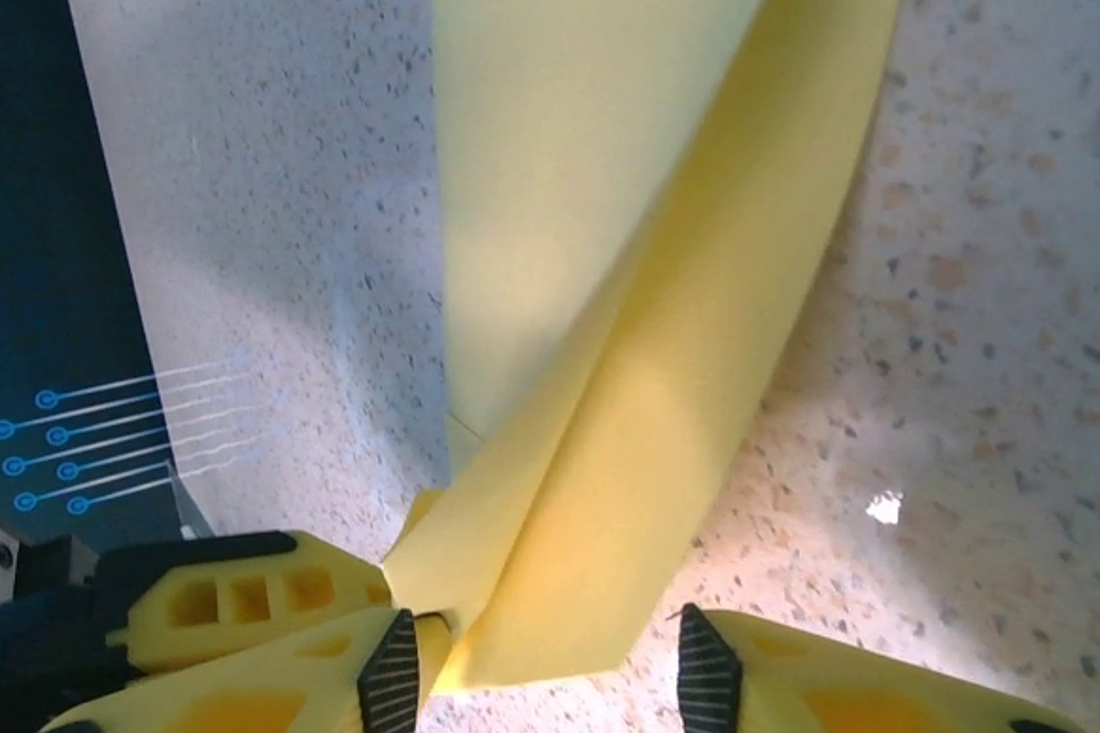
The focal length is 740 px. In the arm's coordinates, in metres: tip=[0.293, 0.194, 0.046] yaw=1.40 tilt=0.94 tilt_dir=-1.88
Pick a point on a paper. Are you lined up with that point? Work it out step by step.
Paper: at (637, 212)
Spot straight below the gripper: (753, 538)
Gap right in the image ~ -0.027 m
Gap up in the image ~ 0.048 m
Image right, in the arm's axes = (cos(yaw), sin(yaw)) = (cos(1.40), sin(1.40)) = (0.170, 0.985)
Image up, in the arm's axes = (-sin(yaw), cos(yaw)) = (-0.985, 0.170)
Move = gap right * image right + gap up * image up = -0.027 * (0.170, 0.985) + 0.048 * (-0.985, 0.170) = (-0.052, -0.018) m
Target = tip + move = (0.293, 0.194) + (-0.052, -0.018) = (0.241, 0.176) m
Length of the move = sqrt((-0.052)**2 + (-0.018)**2) = 0.055 m
Lined up (within 0.02 m)? 0.055 >= 0.02, so no
